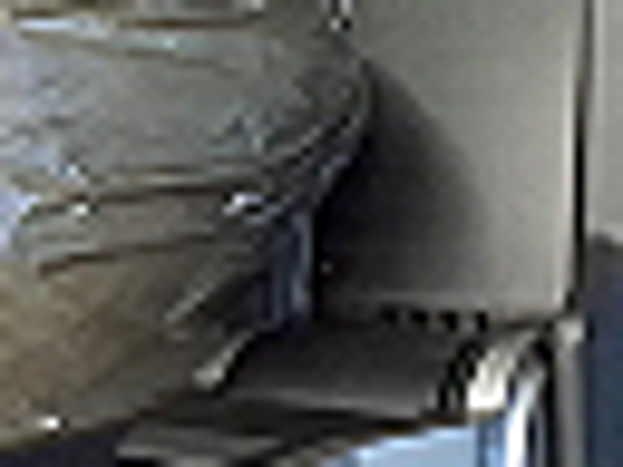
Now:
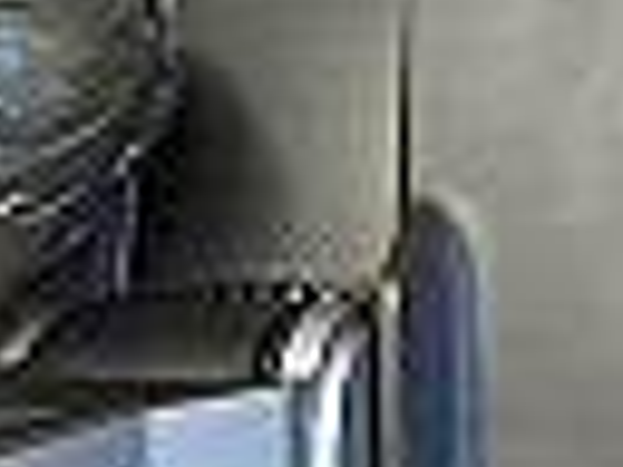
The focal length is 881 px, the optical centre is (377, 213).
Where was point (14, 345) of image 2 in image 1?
[210, 367]
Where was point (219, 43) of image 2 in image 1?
[398, 69]
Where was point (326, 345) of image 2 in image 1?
[510, 381]
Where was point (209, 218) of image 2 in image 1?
[385, 245]
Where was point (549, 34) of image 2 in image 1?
out of view
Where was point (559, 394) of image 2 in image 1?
out of view
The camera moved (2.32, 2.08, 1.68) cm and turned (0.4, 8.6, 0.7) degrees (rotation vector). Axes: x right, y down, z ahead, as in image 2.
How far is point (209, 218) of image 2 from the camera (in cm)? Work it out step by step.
Match in image 1: (385, 245)
Lens distortion: small
Corrected for the turn = (385, 245) rotated by (-0.4, -8.6, -0.7) degrees = (252, 252)
Disparity in x = 252 - 209 = 43 px
Pixels from centre = 252 - 377 = -125 px
Depth = (focal length × move right - pixels from centre × move ahead) / disparity = (881 × 2.32 - (-125) × 1.68) / 43 = (2043.92 - (-210)) / 43 = 2253.92 / 43 = 52.4 cm
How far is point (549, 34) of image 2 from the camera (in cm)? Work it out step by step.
Match in image 1: out of view, so can't triangulate
Estimated depth ≈ 42.6 cm
